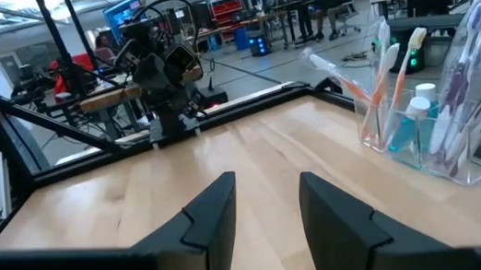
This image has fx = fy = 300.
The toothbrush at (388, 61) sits 431 mm from the camera.
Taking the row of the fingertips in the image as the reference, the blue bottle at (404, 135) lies above it.
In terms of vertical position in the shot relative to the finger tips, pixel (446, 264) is further down.
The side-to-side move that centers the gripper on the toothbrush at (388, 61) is 199 mm right.
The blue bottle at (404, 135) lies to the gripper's right.
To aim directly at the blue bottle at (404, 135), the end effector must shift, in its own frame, down.
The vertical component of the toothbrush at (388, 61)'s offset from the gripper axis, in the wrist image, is 3 mm up.
